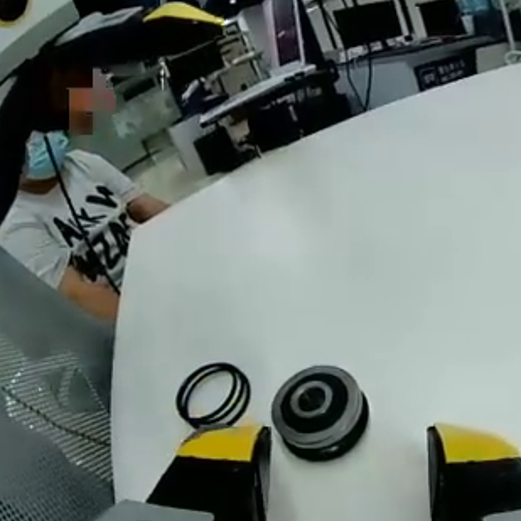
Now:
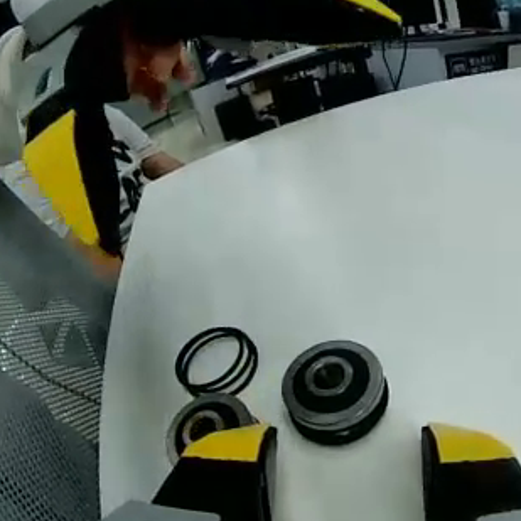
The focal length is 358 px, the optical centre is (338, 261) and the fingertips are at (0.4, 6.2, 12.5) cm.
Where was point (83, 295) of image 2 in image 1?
[82, 343]
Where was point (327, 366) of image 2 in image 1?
[310, 390]
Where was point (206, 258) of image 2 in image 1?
[196, 293]
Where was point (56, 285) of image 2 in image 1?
[54, 335]
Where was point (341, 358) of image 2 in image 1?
[322, 382]
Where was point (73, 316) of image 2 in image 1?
[75, 364]
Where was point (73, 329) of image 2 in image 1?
[77, 377]
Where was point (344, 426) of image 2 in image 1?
[329, 443]
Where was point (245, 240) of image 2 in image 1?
[231, 275]
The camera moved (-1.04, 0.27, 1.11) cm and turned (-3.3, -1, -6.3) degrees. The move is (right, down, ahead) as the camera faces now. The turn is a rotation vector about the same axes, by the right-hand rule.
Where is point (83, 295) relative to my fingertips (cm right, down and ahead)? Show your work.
Same point in image 1: (82, 343)
Lens distortion: too large to triangulate
Depth by eye ≈ 25.4 cm
Right of the camera ≈ -22.2 cm
Down from the camera ≈ 3.0 cm
Offset = (right, down, depth) - fingertips = (-22.2, 3.0, 25.4) - (0.4, 6.2, 12.5) = (-22.6, -3.2, 12.9) cm
Between the fingers? no
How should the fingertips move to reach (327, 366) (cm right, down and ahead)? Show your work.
Same point in image 1: (310, 390)
Lens distortion: too large to triangulate
Depth by eye ≈ 13.7 cm
Right of the camera = (x - centre x) * depth / focal length = (327 - 338) * 13.7 / 358 = -0.4 cm
Down from the camera = (y - centre y) * depth / focal length = (366 - 261) * 13.7 / 358 = 4.0 cm
Offset = (right, down, depth) - fingertips = (-0.4, 4.0, 13.7) - (0.4, 6.2, 12.5) = (-0.8, -2.2, 1.2) cm
Between the fingers? no
